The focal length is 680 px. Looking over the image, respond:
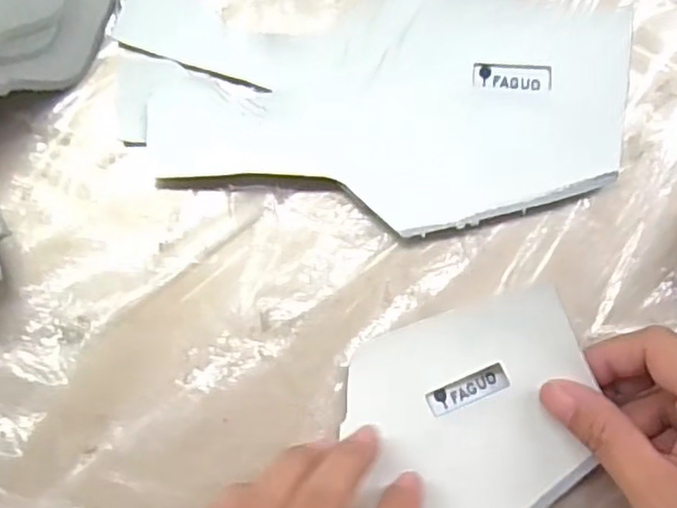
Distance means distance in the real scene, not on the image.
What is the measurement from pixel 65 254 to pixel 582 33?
0.25 m

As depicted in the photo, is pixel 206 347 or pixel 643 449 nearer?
pixel 643 449

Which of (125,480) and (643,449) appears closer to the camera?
(643,449)

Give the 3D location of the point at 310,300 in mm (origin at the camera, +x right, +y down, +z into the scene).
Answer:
(-12, 20, 298)

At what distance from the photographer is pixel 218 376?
29.3 cm

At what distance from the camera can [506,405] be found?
0.29 m

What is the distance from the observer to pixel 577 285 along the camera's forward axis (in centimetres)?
30.3

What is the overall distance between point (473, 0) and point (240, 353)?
0.627ft

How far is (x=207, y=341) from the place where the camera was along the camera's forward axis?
11.77 inches

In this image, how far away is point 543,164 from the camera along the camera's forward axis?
0.30 m

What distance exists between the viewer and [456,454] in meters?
0.29

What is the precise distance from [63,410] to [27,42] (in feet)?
0.51

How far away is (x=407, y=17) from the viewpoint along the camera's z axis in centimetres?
30.7

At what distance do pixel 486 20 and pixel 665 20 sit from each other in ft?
0.29

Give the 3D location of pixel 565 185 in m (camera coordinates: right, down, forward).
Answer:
(0.100, -0.030, 0.295)

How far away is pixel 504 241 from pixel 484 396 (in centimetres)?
6.9

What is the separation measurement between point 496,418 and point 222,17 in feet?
0.72

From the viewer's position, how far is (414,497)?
26.1 cm

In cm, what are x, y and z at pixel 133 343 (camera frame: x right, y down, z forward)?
(-8.8, 3.9, 29.5)

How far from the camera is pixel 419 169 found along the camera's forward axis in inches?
11.71

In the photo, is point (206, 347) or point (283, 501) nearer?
point (283, 501)
